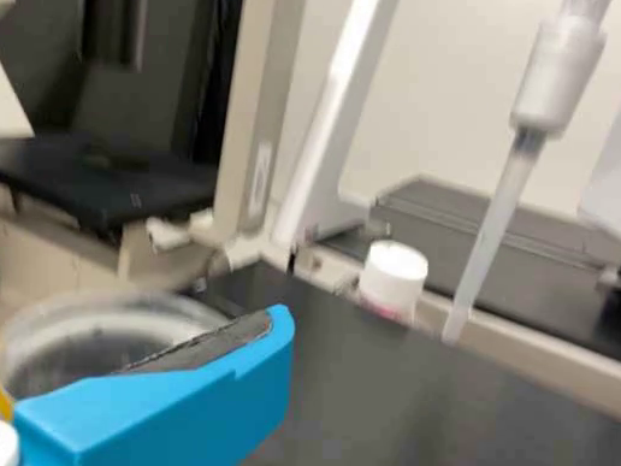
Query: What distance is there between the spot at pixel 123,110 and the small bottle at 392,278 in mm? A rough figure will do. Use a full sentence.
Result: A straight line from the spot at pixel 123,110 to the small bottle at 392,278 would be 939 mm long.
Query: What distance is there between the spot at pixel 65,105 and the spot at pixel 46,17 in mm? A rough figure will do. Use a full sentence.
Result: A straight line from the spot at pixel 65,105 to the spot at pixel 46,17 would be 154 mm long.
Query: What distance is there between the spot at pixel 459,237 and the spot at pixel 514,308 in mm? A rough figure will do. Use a full sentence.
Result: A straight line from the spot at pixel 459,237 to the spot at pixel 514,308 would be 194 mm long.
Query: What distance is there between the spot at pixel 47,259 and the spot at pixel 273,31 in mm? A rough figure will do. Use a full sentence.
Result: A straight line from the spot at pixel 47,259 to the spot at pixel 273,31 would be 261 mm long.
Query: How far back from the lens is the small bottle at 392,278 in mm? A rough figure will do. Use a full sentence.
Result: The estimated depth of the small bottle at 392,278 from the camera is 350 mm.
Query: Please tell me the depth of the spot at pixel 123,110 as seen from the camera. Measure in mm. A rough figure will do. Use a full sentence.
Result: In camera coordinates, the spot at pixel 123,110 has a depth of 1126 mm.
Query: Quick one: the spot at pixel 273,31 nearer the lens than the spot at pixel 514,308?
Result: Yep
